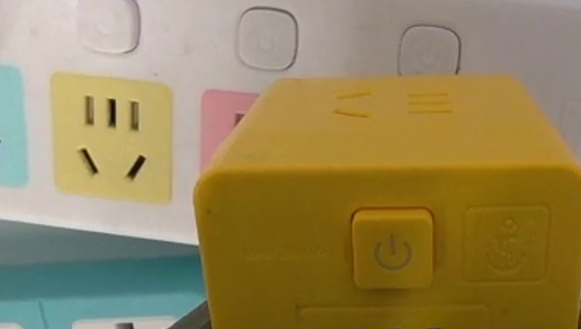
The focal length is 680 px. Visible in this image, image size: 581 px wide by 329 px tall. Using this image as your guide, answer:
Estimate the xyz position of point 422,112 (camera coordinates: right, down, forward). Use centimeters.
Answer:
(2.4, -0.9, 12.0)

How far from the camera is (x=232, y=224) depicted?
100mm

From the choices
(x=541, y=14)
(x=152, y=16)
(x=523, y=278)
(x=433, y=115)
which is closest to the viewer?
(x=523, y=278)

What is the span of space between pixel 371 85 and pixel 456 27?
0.134 ft

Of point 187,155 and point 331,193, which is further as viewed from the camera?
point 187,155

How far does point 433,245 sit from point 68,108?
0.129 metres

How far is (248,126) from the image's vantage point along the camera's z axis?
0.390 feet

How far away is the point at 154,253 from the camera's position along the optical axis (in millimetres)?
227

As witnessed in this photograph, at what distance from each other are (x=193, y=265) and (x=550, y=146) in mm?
141

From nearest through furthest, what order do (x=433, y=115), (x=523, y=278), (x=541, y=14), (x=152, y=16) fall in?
(x=523, y=278) → (x=433, y=115) → (x=541, y=14) → (x=152, y=16)

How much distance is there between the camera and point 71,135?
19.6 centimetres

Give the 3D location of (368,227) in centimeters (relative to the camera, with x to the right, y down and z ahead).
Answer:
(1.1, 0.9, 9.5)

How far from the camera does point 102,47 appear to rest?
188mm

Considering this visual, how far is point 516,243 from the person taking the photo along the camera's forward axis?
0.094m

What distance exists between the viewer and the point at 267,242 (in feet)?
0.326

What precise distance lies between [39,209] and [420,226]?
141 mm

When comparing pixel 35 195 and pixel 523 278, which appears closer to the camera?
pixel 523 278

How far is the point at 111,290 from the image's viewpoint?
8.28 inches

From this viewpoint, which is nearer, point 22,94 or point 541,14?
point 541,14

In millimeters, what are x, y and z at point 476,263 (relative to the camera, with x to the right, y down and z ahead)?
(27, 15, 95)

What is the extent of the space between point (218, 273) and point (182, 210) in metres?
0.093

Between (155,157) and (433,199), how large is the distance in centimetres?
11.3

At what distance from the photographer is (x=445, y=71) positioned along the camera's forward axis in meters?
0.169
